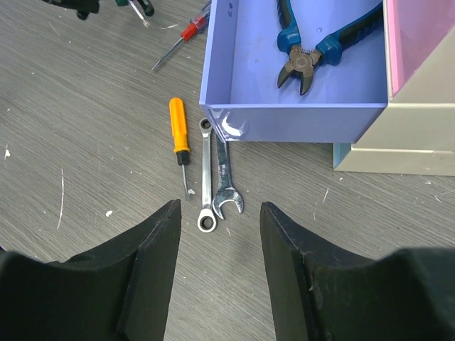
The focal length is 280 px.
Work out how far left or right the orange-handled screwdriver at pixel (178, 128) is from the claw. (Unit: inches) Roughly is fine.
left: 2 inches
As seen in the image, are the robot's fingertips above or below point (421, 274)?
above
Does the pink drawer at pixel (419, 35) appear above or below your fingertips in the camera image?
above
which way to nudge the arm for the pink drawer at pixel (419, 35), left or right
right
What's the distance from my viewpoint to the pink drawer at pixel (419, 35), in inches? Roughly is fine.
5 inches
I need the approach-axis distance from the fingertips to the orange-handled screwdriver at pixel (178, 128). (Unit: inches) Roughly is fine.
7 inches
